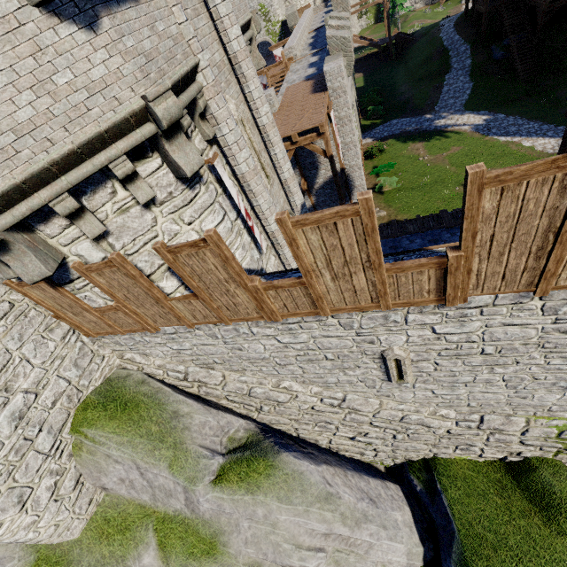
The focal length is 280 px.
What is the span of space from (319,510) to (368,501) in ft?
6.51

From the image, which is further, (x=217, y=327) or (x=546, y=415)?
(x=546, y=415)

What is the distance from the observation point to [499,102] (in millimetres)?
26484

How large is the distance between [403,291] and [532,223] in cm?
170

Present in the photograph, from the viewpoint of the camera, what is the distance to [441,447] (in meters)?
9.09

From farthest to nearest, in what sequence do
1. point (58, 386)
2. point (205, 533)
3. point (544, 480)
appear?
1. point (544, 480)
2. point (205, 533)
3. point (58, 386)

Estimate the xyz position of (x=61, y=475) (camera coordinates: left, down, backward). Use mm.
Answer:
(5033, 4350, -6430)

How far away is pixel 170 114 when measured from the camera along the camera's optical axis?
4.55 m

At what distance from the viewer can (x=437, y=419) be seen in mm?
8070

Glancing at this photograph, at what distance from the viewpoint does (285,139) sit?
1756 centimetres

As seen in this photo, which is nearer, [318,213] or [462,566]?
[318,213]

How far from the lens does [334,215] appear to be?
340 centimetres

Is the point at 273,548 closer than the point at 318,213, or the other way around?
the point at 318,213

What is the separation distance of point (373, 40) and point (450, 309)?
191ft

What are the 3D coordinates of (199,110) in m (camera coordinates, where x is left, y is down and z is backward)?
(1.74, -3.61, -5.90)

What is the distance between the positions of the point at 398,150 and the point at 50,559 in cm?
3309

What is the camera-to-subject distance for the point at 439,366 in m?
5.99

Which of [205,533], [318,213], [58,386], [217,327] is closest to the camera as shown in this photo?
[318,213]

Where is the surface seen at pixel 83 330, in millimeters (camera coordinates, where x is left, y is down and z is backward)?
(4925, 1168, -6988)

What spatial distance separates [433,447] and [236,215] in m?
9.54

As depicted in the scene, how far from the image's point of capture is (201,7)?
22.8 ft

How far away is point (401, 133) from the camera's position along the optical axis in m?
29.5

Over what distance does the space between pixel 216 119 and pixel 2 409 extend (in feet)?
24.4
